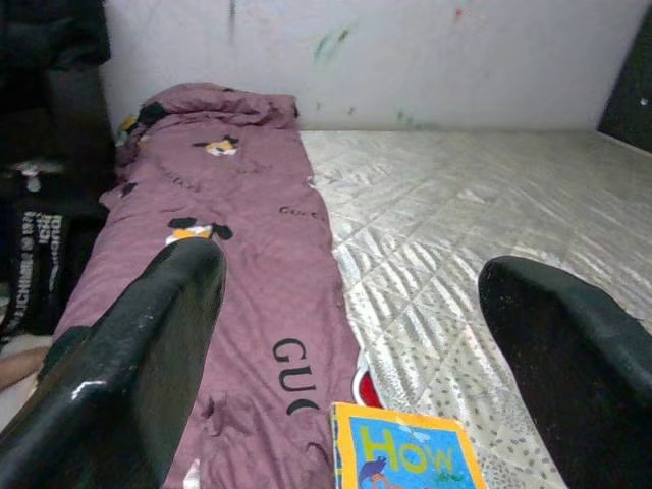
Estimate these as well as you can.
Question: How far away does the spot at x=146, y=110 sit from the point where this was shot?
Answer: Roughly 118.2 cm from the viewpoint.

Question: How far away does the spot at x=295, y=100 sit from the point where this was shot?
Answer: Estimated at 126.2 cm.

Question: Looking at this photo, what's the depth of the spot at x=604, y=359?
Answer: The spot at x=604, y=359 sits about 6.2 cm away.

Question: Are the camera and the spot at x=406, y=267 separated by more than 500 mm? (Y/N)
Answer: Y

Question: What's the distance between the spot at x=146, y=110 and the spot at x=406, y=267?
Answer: Roughly 90.0 cm in a straight line.

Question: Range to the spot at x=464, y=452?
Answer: 43.7 cm.

